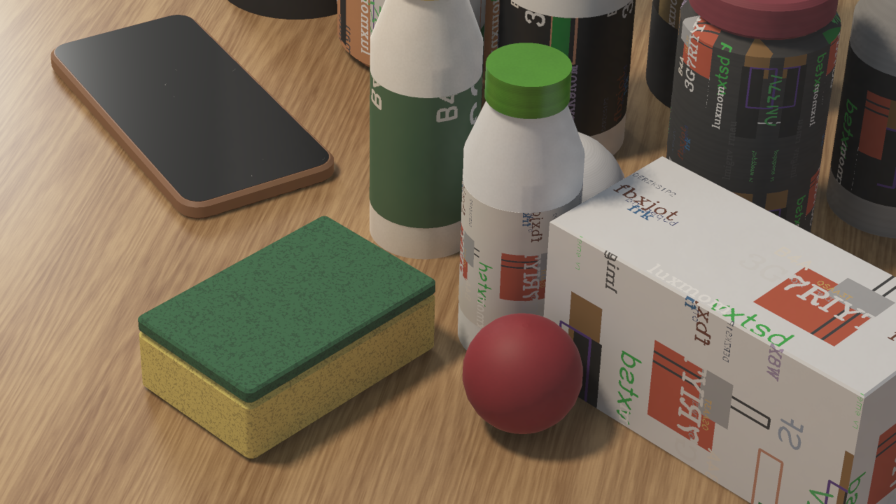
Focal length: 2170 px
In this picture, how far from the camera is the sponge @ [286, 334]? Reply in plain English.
The scene depth at the sponge @ [286, 334] is 76.9cm.
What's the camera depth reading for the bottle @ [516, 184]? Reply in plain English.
The bottle @ [516, 184] sits 76.1cm from the camera.
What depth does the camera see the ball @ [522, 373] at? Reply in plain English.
The ball @ [522, 373] is at a depth of 75.1cm.
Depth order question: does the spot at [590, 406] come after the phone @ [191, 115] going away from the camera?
No.
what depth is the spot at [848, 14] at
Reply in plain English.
Seen from the camera, the spot at [848, 14] lies at a depth of 103.4cm.
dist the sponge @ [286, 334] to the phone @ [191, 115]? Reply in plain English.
The phone @ [191, 115] lies at a distance from the sponge @ [286, 334] of about 19.1cm.
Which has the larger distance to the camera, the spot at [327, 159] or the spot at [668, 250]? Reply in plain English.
For the spot at [327, 159] versus the spot at [668, 250], the deeper object is the spot at [327, 159].
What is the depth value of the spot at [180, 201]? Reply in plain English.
The distance between the lens and the spot at [180, 201] is 88.0cm.
